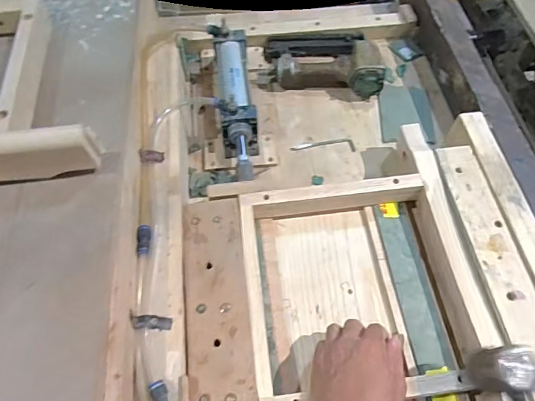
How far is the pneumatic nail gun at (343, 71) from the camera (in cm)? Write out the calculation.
Edges: (266, 74), (386, 74)
True span ≈ 22.8 cm
Span in the image = 386 − 266 = 120 px
Focal length ≈ 420 px
Distance = focal length × true span ÷ span in the image = 420 × 22.8 ÷ 120 = 79.8 cm
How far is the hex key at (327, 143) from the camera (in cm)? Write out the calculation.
Edges: (290, 147), (355, 148)
True span ≈ 11.4 cm
Span in the image = √((355 − 290)² + (148 − 147)²) = 65 px
Distance = focal length × true span ÷ span in the image = 420 × 11.4 ÷ 65 = 73.7 cm
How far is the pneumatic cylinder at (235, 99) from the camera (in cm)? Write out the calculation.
Edges: (224, 20), (246, 180)
True span ≈ 27.6 cm
Span in the image = √((246 − 224)² + (180 − 20)²) = 162 px
Distance = focal length × true span ÷ span in the image = 420 × 27.6 ÷ 162 = 71.6 cm
